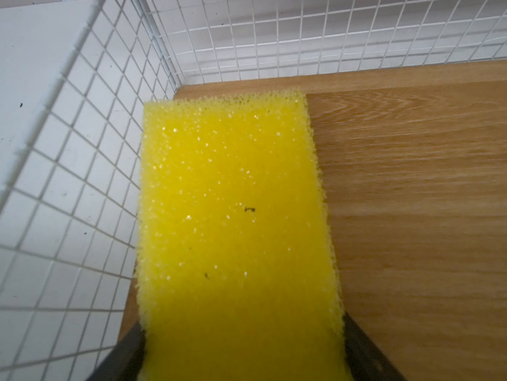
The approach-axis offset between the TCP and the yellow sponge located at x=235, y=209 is 1 cm.
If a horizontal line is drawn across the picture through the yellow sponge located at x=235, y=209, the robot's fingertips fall below it.
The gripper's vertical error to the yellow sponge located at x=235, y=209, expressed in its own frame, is 4 cm up.
